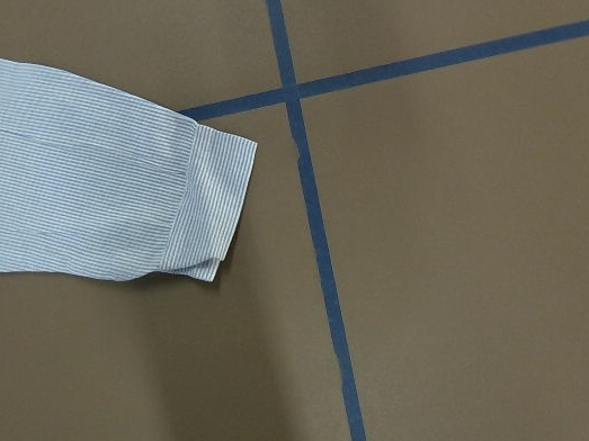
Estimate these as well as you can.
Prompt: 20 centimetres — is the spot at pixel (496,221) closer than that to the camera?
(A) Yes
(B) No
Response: B

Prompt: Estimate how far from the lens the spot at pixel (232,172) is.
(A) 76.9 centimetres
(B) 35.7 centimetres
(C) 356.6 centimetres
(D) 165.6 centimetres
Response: B

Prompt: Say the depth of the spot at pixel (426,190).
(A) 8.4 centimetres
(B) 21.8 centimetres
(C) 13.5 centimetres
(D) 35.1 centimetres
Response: D

